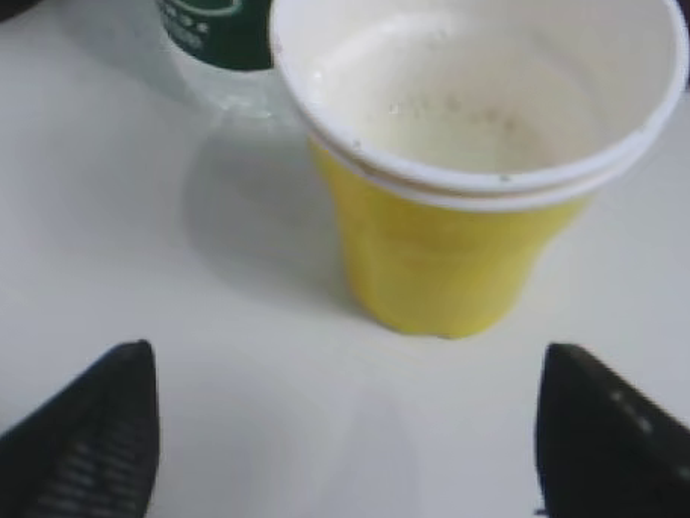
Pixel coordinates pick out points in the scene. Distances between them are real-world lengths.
The spot at 348,359 lies at a distance from the spot at 484,211 of about 7.7 centimetres.
Of the spot at 348,359 and the spot at 533,185, the one with the larger depth is the spot at 348,359.
Measured from the camera, the spot at 528,424 is 17.7 centimetres away.
The spot at 112,240 appears at a camera distance of 20.2 centimetres.
The photo places the spot at 484,211 at a depth of 11.7 centimetres.
